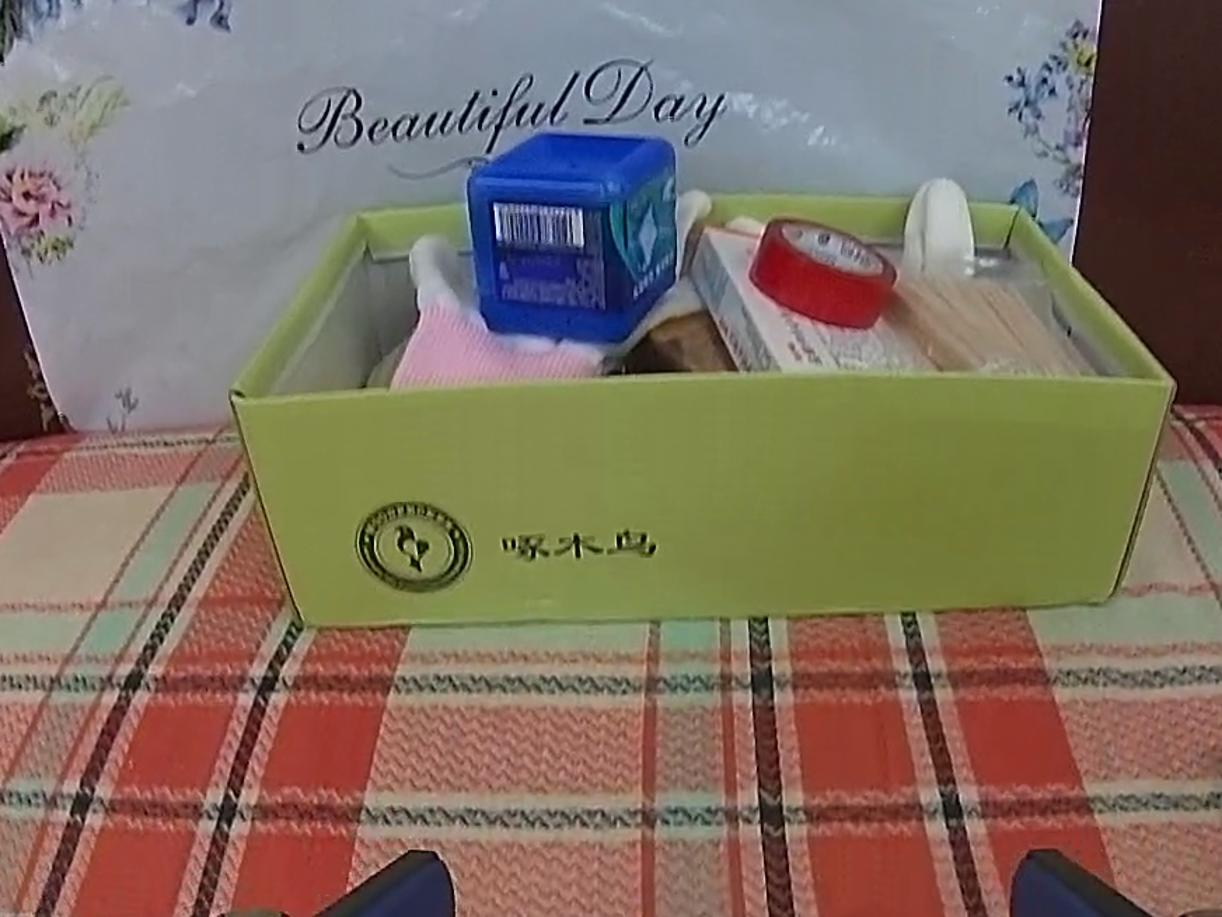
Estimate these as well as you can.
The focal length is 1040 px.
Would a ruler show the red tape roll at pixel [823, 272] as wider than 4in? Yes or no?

no

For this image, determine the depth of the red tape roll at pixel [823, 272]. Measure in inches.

12.6in, roughly.

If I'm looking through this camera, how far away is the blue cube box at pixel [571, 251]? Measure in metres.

0.305m, roughly.

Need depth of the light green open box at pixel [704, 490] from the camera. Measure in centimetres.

Looks like 30.1cm.

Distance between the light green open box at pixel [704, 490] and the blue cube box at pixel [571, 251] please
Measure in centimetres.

That's roughly 8.6cm.

